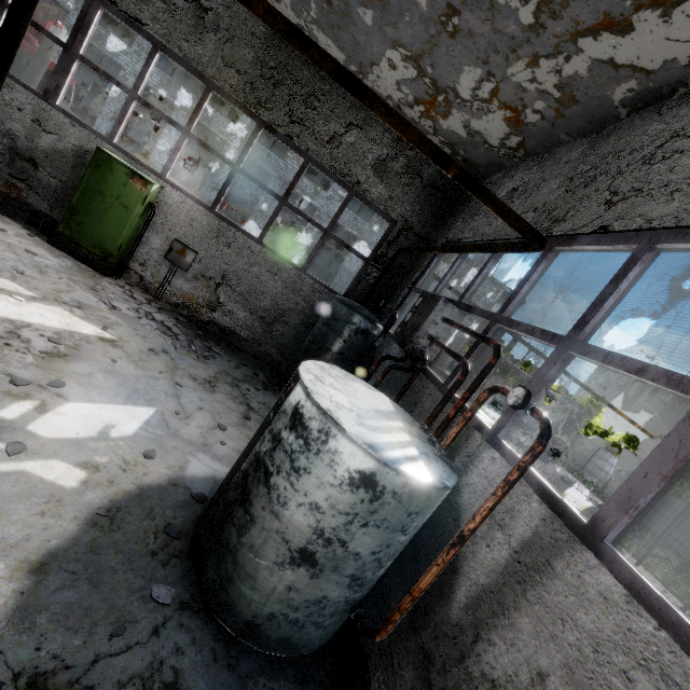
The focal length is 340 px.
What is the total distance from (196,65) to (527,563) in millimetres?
10485

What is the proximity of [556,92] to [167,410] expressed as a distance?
286 inches

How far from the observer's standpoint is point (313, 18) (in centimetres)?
672

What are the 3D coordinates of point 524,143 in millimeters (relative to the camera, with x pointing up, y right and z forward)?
(3618, 3230, 6207)

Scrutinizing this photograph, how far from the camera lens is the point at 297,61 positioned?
7871 mm

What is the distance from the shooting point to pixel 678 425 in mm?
2203

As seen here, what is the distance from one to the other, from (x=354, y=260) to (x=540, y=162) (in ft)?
87.9

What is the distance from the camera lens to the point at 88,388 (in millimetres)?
4664

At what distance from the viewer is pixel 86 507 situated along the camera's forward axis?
10.8 ft

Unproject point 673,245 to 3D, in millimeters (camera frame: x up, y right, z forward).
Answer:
(855, 2816, 2959)

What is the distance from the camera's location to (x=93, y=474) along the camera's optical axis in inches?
142

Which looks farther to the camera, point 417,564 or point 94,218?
point 94,218

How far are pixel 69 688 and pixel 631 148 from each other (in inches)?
280

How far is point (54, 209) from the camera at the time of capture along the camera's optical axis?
8156 millimetres

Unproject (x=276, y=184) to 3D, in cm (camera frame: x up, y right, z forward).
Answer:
(1389, -594, 2994)

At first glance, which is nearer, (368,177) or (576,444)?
(368,177)

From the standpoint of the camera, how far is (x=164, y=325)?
301 inches

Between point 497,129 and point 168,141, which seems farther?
point 168,141

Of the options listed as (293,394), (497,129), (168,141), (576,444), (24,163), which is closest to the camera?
(293,394)

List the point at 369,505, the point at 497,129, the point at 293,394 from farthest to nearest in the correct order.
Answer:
the point at 497,129 > the point at 293,394 > the point at 369,505

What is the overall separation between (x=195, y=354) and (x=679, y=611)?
7.61 meters

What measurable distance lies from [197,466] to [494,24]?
6.98 meters

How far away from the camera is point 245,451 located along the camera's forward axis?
11.8ft
